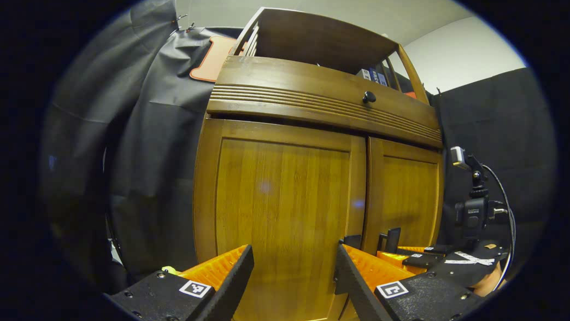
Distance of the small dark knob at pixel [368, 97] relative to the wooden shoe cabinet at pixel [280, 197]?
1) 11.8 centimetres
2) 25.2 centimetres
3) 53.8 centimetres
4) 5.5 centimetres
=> 2)
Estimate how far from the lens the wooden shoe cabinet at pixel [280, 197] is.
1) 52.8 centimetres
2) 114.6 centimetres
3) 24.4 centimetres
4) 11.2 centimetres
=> 3)
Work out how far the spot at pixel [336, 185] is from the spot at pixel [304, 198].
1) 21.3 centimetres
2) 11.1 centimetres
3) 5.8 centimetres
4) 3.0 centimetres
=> 3)
